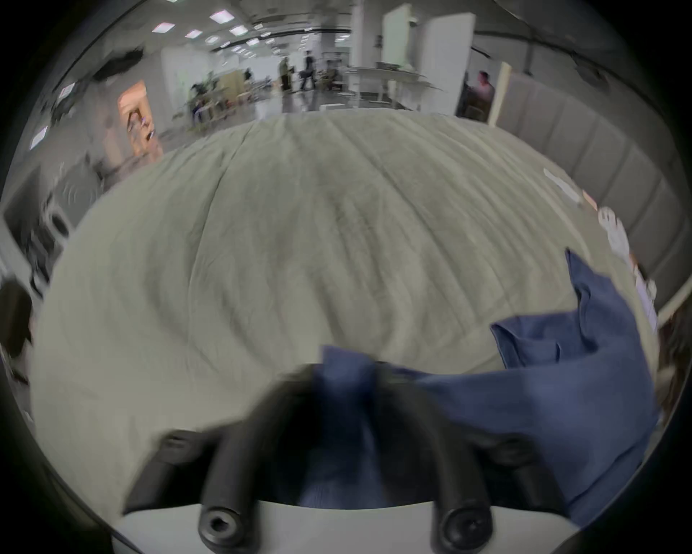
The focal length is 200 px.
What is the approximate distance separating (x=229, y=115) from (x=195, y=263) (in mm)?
5635

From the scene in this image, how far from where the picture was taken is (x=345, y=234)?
0.553ft

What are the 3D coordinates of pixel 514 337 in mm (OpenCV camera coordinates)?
(123, 44, 113)

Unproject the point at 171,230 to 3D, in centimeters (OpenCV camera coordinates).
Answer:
(-20.9, -5.7, 18.2)

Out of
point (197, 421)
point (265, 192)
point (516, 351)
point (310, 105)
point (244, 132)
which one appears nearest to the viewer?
point (197, 421)

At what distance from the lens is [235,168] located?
0.258 meters

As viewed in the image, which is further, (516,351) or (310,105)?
(310,105)

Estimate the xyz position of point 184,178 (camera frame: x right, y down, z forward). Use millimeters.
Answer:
(-292, -179, 265)

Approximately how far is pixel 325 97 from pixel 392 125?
5136 mm

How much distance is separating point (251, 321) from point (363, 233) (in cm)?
11.1

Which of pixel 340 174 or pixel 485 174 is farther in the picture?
pixel 485 174

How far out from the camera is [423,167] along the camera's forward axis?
9.98 inches

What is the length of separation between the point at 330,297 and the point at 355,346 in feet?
0.121

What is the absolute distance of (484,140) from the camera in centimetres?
42.3

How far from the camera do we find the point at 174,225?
186mm

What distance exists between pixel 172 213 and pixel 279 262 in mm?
202

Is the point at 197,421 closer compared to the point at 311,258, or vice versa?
the point at 197,421

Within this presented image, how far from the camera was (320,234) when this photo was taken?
0.169 meters

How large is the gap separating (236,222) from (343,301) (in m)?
0.137

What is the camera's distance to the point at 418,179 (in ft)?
0.757

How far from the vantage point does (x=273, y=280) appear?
0.468ft

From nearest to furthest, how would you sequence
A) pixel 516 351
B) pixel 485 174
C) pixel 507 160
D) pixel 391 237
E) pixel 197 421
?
pixel 197 421 < pixel 516 351 < pixel 391 237 < pixel 485 174 < pixel 507 160

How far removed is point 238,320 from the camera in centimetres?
12.4
